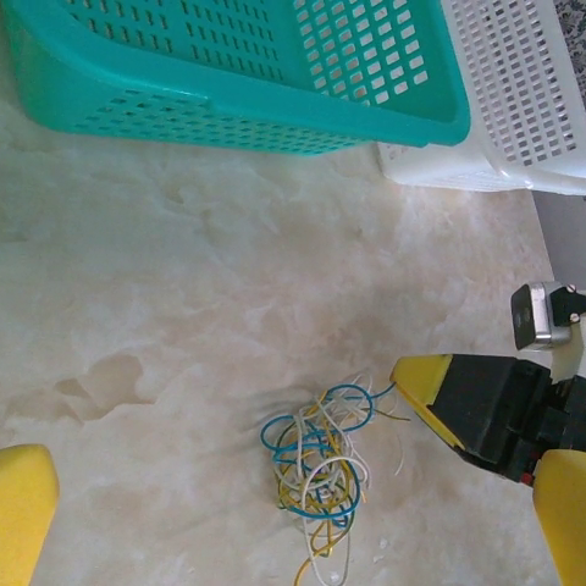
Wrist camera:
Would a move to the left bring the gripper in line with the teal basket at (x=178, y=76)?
yep

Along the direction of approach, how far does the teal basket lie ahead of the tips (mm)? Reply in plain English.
Around 100 mm to go.

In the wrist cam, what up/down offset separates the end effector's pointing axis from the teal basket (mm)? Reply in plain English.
Go 68 mm up.

